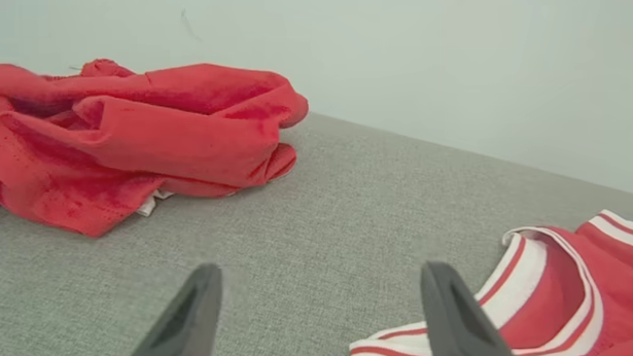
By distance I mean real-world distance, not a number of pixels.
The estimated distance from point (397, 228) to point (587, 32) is 41cm.
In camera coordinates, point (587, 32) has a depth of 58cm.
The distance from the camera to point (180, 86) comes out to 30cm.
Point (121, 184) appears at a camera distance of 28cm.
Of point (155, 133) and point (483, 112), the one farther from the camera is point (483, 112).
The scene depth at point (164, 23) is 67cm.
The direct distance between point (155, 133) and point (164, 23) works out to 46cm.
